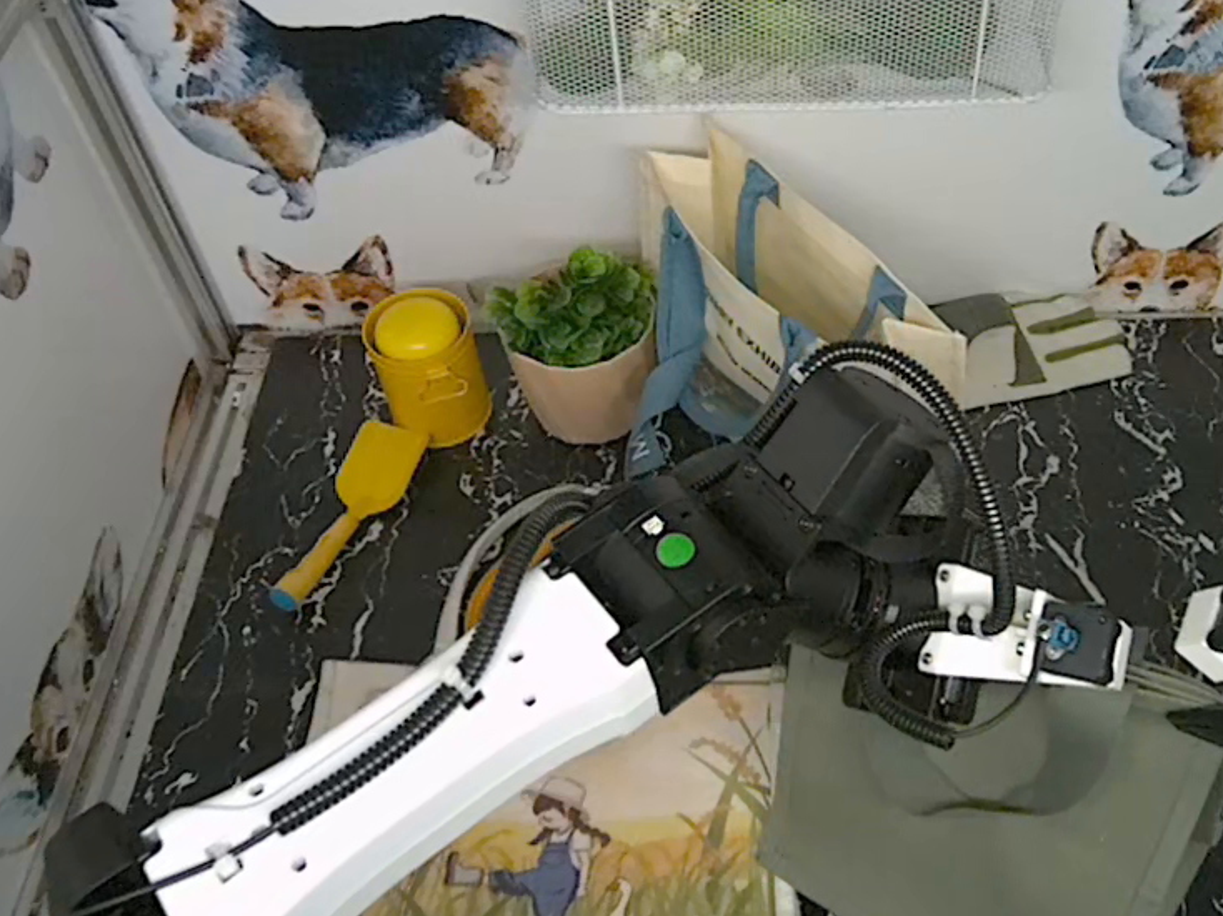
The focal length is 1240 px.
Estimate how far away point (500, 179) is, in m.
1.14
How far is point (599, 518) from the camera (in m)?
0.50
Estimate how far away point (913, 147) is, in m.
1.12
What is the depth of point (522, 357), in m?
1.06
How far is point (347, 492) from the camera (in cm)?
110.7
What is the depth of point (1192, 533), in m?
1.08
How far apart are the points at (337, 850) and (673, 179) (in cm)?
73.3
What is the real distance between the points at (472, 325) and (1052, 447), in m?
0.54
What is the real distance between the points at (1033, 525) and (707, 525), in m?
0.65
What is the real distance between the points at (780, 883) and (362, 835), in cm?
48.2
